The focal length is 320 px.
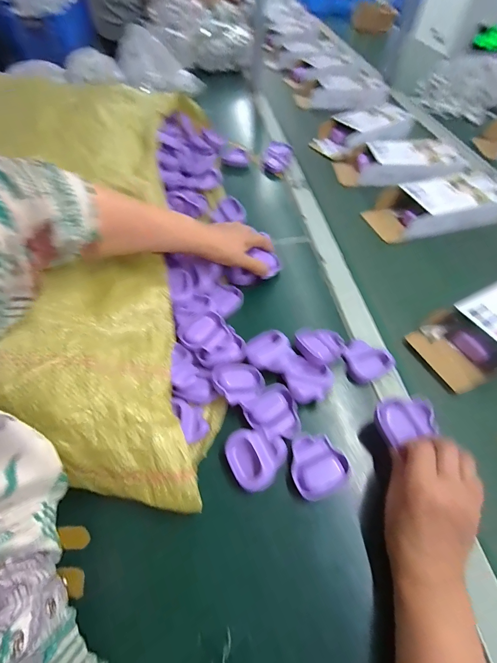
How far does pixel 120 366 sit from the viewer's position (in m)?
0.346

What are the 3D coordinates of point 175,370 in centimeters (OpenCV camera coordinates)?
(-8.7, 4.7, 38.0)

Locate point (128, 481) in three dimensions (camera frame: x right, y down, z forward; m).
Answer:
(-0.118, 0.147, 0.311)

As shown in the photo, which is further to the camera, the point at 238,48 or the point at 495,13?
the point at 495,13

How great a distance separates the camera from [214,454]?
36.0 centimetres

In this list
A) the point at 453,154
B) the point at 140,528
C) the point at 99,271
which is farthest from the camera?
the point at 453,154

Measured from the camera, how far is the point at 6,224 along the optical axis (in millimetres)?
264

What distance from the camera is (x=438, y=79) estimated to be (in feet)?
2.862

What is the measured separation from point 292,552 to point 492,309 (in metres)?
0.388

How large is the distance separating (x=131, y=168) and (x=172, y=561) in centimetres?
49.0

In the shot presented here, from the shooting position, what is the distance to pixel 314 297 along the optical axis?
2.023ft

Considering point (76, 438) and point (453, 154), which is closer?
point (76, 438)

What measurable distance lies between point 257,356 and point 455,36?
2.418m

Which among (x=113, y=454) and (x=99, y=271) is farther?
(x=99, y=271)

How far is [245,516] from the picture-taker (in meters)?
0.336

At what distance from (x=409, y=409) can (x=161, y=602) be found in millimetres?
316

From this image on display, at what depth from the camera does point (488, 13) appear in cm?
165.4

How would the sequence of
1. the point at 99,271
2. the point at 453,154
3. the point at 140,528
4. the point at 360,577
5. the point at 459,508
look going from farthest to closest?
the point at 453,154 > the point at 99,271 > the point at 140,528 > the point at 360,577 > the point at 459,508

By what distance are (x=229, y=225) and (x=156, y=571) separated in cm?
43.1

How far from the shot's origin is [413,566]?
26.5 centimetres

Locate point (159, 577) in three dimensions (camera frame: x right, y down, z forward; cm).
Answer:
(-8.7, 24.0, 30.9)

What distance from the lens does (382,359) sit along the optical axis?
41.5 cm

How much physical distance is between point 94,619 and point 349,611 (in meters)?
0.230
